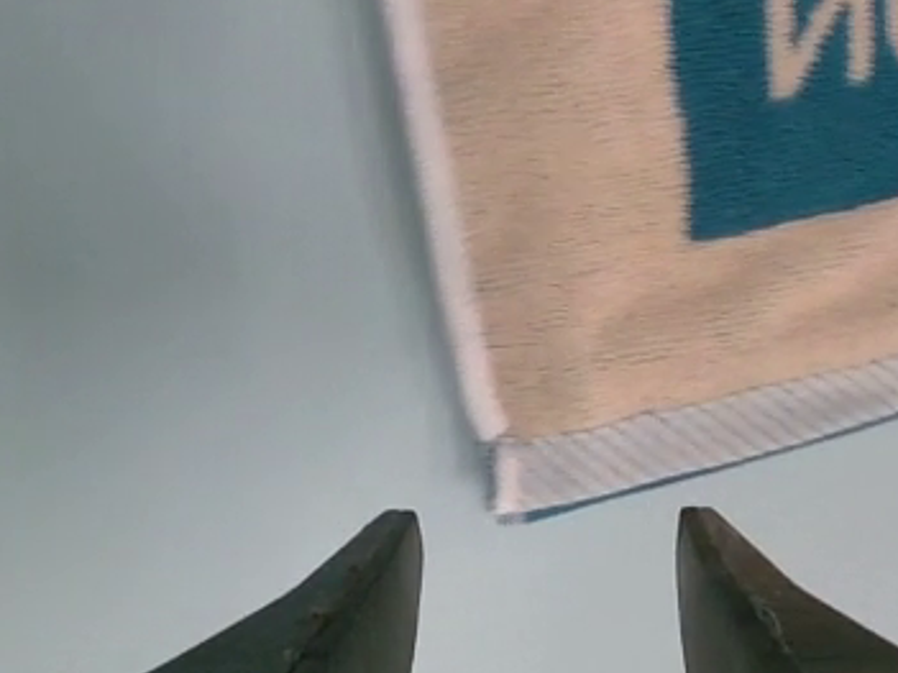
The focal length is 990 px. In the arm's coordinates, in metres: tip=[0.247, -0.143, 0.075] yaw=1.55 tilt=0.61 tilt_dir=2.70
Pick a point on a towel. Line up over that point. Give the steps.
Towel: pixel (835, 111)
Spot straight below the gripper: (462, 404)
Gap right in the picture ≈ 0.079 m
Gap up in the picture ≈ 0.058 m
Picture right, in the arm's axes = (cos(yaw), sin(yaw)) = (cos(1.55), sin(1.55)) = (0.021, 1.000)
Picture up, in the arm's axes = (-sin(yaw), cos(yaw)) = (-1.000, 0.021)
Move = gap right × picture right + gap up × picture up = 0.079 × (0.021, 1.000) + 0.058 × (-1.000, 0.021) = (-0.056, 0.080) m
Target = tip + move = (0.247, -0.143) + (-0.056, 0.080) = (0.191, -0.063) m
Distance to move = √((-0.056)² + 0.080²) = 0.098 m
Already lined up (within 0.02 m)? 0.098 ≥ 0.02, so no
